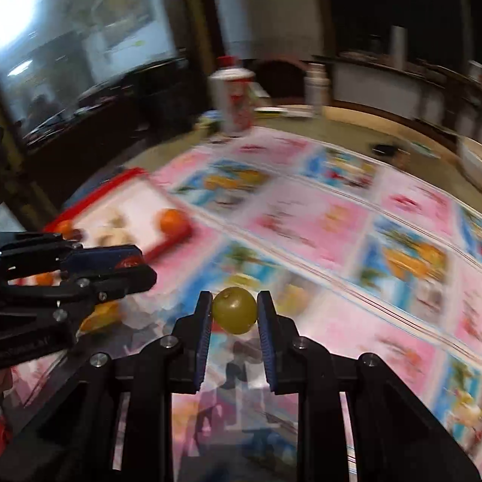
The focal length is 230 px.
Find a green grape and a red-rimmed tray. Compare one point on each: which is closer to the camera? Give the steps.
Green grape: at (234, 311), depth ≈ 10.5 cm
Red-rimmed tray: at (130, 203), depth ≈ 35.9 cm
Comparison: 10.5 < 35.9
Closer: green grape
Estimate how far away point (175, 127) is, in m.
0.565
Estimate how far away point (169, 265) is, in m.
0.271
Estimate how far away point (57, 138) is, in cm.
87.4
